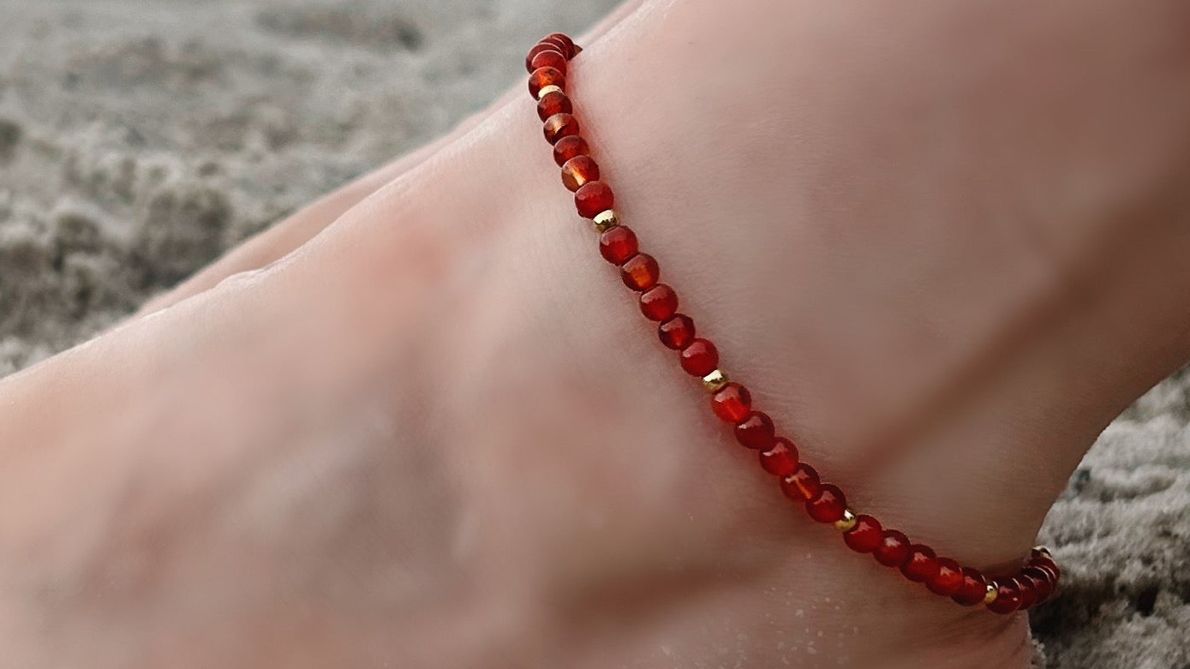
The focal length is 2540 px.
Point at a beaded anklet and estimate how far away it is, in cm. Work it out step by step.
Position in the image: (734, 396)
Opposite edges: (525, 62), (998, 613)
Span in pixels = √((998 - 525)² + (613 - 62)²) = 726 px
Actual span ≈ 9.3 cm
Distance = focal length × actual span / span in pixels = 2540 × 9.3 / 726 = 32.5 cm
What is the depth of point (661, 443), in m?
0.328
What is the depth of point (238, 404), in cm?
35.4
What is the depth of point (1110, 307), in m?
0.306
